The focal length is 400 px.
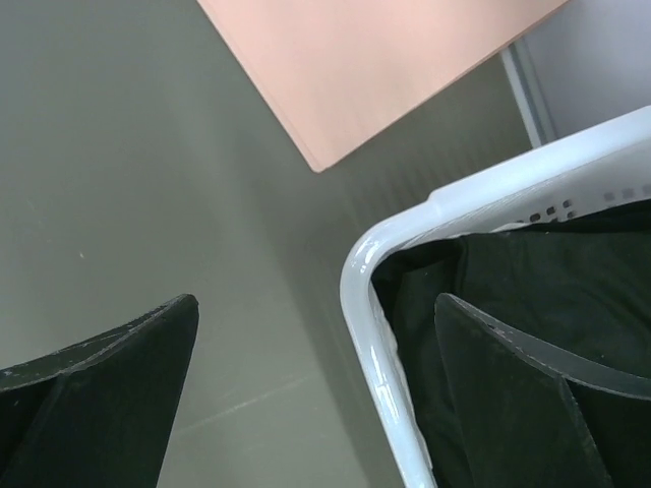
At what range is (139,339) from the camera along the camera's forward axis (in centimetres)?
10.1

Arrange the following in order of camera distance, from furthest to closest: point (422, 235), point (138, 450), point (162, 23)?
point (162, 23) > point (422, 235) > point (138, 450)

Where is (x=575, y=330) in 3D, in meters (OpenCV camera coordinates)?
(0.141, 0.047, 0.223)

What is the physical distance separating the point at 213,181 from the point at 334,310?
13.0cm

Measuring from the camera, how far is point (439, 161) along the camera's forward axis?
1.009ft

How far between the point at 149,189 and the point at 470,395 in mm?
251

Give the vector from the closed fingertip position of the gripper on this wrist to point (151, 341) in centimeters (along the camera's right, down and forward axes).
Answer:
(-4.4, 0.5, -4.1)

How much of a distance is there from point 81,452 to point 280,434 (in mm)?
245

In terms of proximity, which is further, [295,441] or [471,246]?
[295,441]

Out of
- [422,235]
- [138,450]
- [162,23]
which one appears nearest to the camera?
[138,450]

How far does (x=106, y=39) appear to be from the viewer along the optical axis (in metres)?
0.274

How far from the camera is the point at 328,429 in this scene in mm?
304

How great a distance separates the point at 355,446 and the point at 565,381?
27.0cm

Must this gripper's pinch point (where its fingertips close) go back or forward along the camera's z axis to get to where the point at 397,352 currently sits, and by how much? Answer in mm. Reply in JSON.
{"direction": "forward", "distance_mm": 76}

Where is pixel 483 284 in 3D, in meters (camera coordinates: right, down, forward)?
(0.091, 0.021, 0.228)

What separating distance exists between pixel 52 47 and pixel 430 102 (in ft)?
0.893

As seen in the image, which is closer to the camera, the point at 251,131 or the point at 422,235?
the point at 422,235

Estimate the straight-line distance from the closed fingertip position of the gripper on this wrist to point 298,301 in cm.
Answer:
15.1

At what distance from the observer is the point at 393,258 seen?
9.45 inches

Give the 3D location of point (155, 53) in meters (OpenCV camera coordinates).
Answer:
(-0.120, -0.137, 0.279)

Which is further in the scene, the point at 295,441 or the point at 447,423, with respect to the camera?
the point at 295,441

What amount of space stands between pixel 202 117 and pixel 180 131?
0.062 feet

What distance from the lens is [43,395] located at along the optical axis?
66 millimetres

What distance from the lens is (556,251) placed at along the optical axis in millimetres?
233

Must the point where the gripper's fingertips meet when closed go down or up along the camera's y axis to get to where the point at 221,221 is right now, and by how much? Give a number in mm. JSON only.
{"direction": "up", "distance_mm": 39}

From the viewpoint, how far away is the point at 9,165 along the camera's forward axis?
0.883ft

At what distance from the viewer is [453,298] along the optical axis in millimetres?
136
